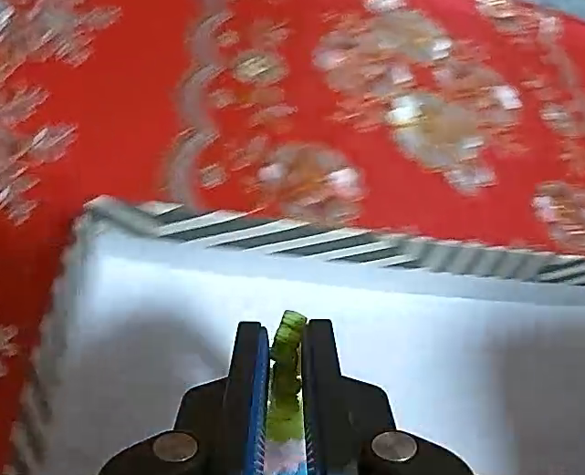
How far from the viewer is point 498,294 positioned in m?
0.230

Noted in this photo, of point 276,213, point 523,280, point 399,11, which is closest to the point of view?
point 523,280

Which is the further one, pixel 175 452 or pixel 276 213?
pixel 276 213

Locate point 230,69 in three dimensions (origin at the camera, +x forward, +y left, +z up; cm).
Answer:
(29.3, 3.4, 9.0)

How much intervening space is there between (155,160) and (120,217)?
65 millimetres

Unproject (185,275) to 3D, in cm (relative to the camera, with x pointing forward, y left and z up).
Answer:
(21.0, 4.0, -1.5)

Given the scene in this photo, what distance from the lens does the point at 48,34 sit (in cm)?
28.3

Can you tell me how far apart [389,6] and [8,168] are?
0.272m

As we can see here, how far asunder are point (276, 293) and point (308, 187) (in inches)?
2.46

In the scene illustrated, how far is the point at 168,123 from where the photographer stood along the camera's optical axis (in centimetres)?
26.2

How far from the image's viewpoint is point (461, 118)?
0.311 m

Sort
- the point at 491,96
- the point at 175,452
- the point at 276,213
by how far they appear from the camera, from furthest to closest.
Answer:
the point at 491,96 → the point at 276,213 → the point at 175,452

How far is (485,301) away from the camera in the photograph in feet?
0.764

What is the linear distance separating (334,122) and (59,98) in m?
0.141

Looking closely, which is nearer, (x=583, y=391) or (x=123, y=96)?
(x=583, y=391)

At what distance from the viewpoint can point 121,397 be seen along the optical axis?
7.16 inches

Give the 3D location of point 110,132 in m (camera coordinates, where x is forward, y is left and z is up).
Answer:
(0.252, 0.086, 0.049)

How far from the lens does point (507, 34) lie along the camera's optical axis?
383mm

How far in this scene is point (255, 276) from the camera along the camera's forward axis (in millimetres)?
214

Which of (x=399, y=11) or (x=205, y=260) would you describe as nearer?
(x=205, y=260)

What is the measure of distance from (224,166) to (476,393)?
14.8 centimetres

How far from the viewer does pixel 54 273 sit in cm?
20.6

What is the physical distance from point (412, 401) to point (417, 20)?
10.62 inches
